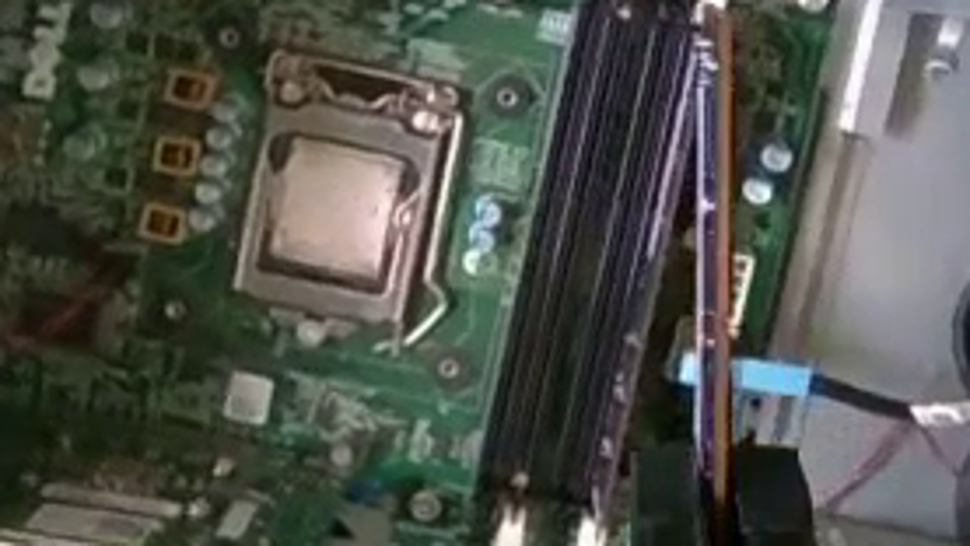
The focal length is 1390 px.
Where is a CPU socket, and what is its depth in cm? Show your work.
Pixel: (358, 138)
Endpoints: (324, 315), (371, 67)
Apparent span = √((371 - 324)² + (315 - 67)²) = 252 px
Real span ≈ 6.7 cm
Depth = focal length × real span / apparent span = 1390 × 6.7 / 252 = 37.0 cm
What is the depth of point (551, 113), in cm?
37.0
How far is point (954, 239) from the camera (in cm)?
39.4
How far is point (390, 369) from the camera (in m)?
0.374
